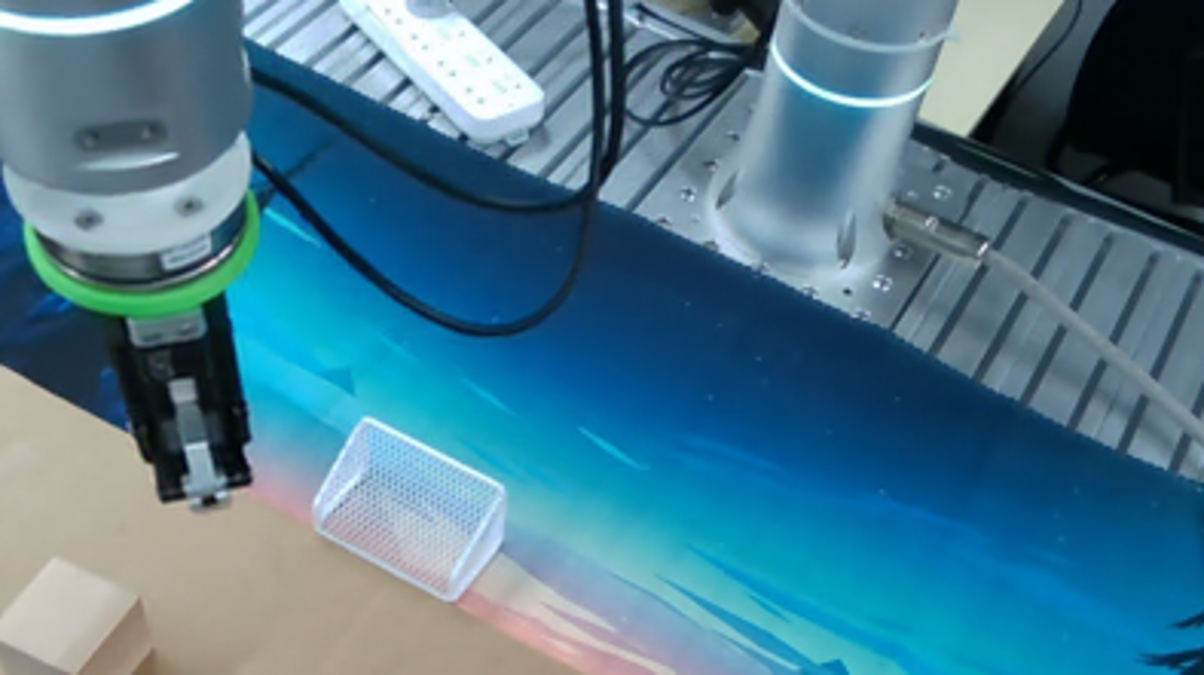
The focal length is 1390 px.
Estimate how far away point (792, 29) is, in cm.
100.9
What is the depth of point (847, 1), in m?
0.958
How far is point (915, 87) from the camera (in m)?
1.021
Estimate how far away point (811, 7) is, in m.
0.982
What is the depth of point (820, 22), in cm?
98.2
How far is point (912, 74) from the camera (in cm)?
100.7
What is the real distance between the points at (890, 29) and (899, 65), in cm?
3.4
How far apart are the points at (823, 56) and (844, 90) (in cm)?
3.0
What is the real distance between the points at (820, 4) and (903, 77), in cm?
8.3
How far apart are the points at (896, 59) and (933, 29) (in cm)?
3.2
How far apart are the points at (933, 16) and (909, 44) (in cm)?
2.4
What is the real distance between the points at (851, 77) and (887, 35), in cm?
4.2
